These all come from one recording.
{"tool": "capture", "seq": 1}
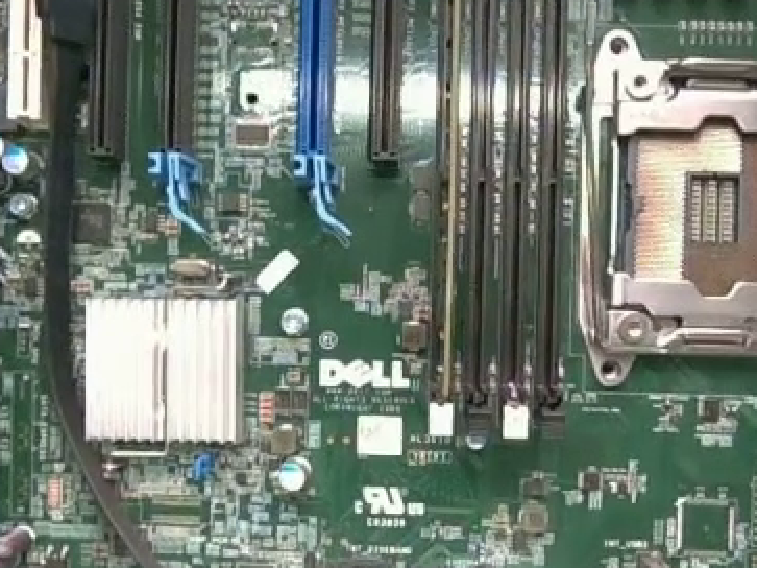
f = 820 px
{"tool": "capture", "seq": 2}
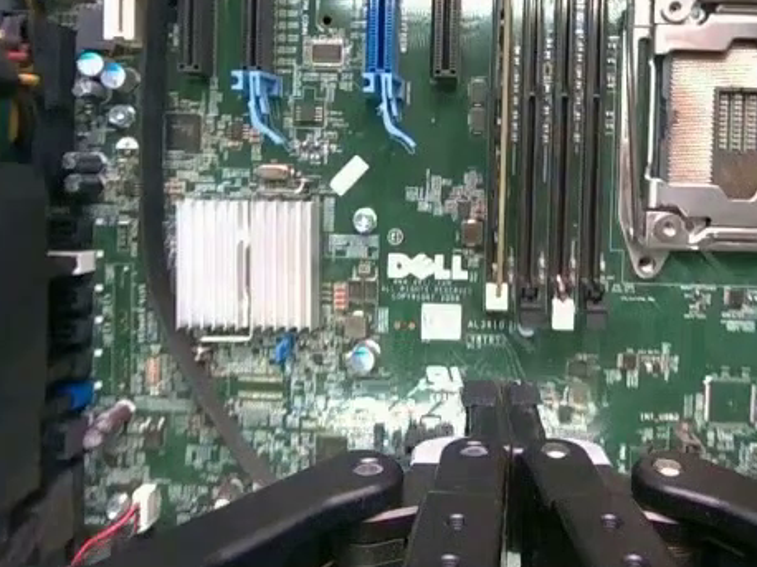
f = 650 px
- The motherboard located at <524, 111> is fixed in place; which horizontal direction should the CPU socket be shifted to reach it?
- Left.
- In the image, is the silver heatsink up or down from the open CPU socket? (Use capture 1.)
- Down.
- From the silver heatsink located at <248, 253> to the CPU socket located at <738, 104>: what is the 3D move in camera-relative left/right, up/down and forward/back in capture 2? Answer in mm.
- Right 159 mm / up 48 mm / forward 1 mm.
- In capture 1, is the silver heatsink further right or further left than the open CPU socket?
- Left.
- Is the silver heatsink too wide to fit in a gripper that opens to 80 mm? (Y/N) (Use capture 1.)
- N.
